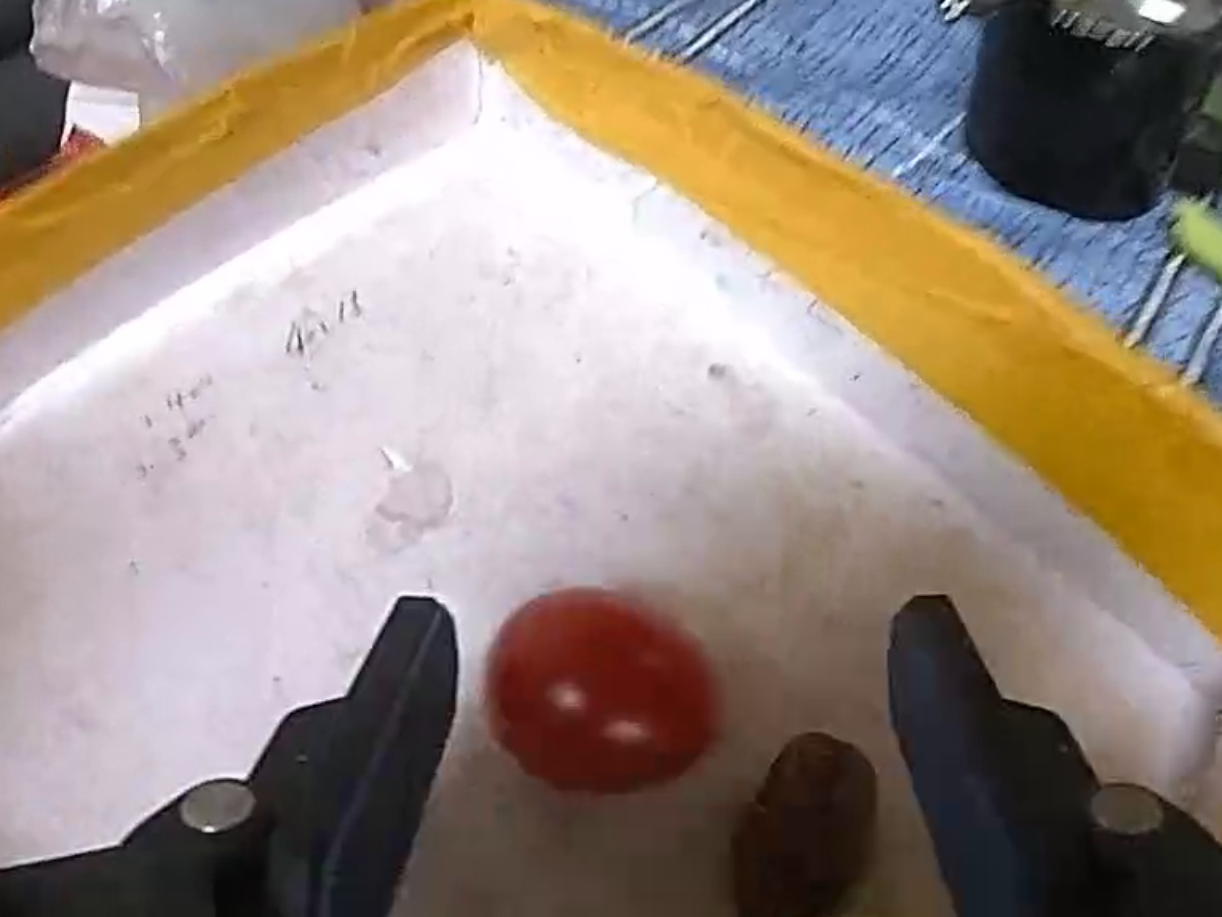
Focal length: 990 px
the red tomato near (595, 692) width, estimated (mm): 33
